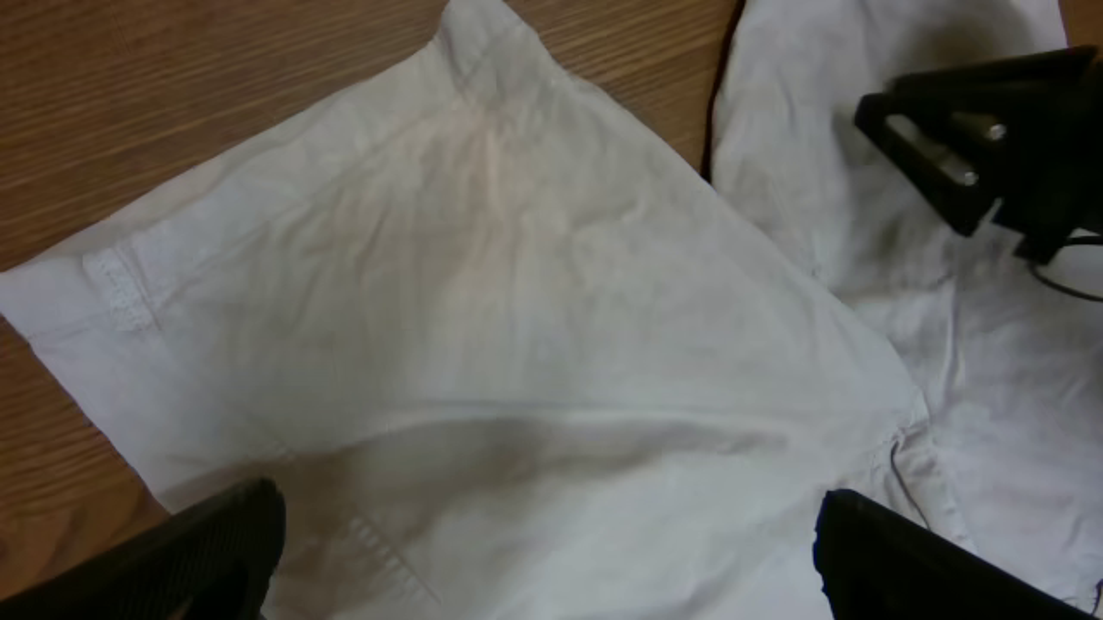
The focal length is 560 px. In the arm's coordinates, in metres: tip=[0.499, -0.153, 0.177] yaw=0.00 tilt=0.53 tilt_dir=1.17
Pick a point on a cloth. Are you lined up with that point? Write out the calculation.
Cloth: at (993, 338)
Going straight down, the gripper lands at: (467, 389)
Offset right in the image ≈ 0.324 m
Offset up in the image ≈ 0.027 m
Image right, in the arm's axes = (cos(yaw), sin(yaw)) = (cos(0.00), sin(0.00)) = (1.000, 0.000)
Image up, in the arm's axes = (-sin(yaw), cos(yaw)) = (0.000, 1.000)
Move = offset right × image right + offset up × image up = 0.324 × (1.000, 0.000) + 0.027 × (0.000, 1.000) = (0.324, 0.027) m
Goal = tip + move = (0.499, -0.153) + (0.324, 0.027) = (0.823, -0.126) m
Distance to move = √(0.324² + 0.027²) = 0.325 m
Lined up (within 0.02 m)? 0.325 ≥ 0.02, so no
